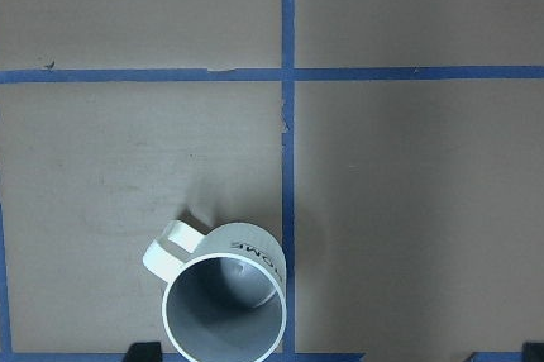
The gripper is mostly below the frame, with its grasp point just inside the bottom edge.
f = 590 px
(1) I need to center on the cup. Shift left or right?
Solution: left
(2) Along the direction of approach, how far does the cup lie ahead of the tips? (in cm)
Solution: 31.7
